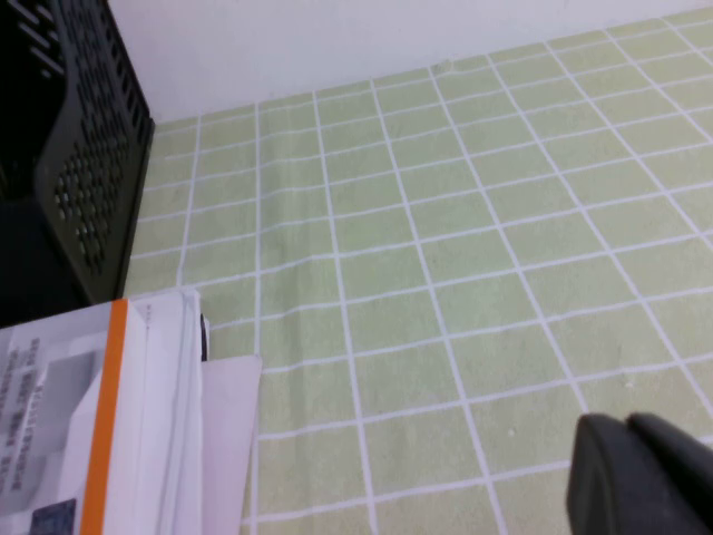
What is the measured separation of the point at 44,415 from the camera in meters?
0.270

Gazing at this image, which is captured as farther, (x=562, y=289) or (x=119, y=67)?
(x=119, y=67)

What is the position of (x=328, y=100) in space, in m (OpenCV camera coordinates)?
(-0.015, -0.131, 0.508)

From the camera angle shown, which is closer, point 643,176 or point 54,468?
point 54,468

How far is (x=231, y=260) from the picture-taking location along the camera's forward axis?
0.389 meters

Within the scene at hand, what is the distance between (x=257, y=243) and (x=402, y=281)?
9.5cm

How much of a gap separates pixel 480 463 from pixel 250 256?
0.597ft

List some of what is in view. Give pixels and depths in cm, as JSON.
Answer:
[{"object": "table", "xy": [467, 223], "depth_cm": 38.1}]

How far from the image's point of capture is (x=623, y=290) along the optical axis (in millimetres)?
328

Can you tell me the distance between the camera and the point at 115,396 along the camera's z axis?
10.08 inches

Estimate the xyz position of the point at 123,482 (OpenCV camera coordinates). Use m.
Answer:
(-0.078, 0.072, 0.236)

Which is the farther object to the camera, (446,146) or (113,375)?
(446,146)

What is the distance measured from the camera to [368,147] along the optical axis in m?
0.453

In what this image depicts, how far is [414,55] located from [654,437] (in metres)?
0.465

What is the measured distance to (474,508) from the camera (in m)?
0.260

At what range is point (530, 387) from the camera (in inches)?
11.64

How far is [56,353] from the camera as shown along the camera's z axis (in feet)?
0.951
